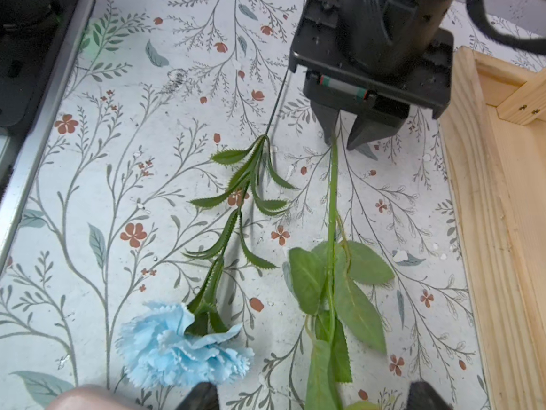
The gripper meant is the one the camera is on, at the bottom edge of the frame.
**which way to nudge the arm for the blue bloom, left or right
Return JSON.**
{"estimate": "left"}

**Quick one: depth of the blue bloom (centimetres)? Return JSON.**
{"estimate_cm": 16.1}

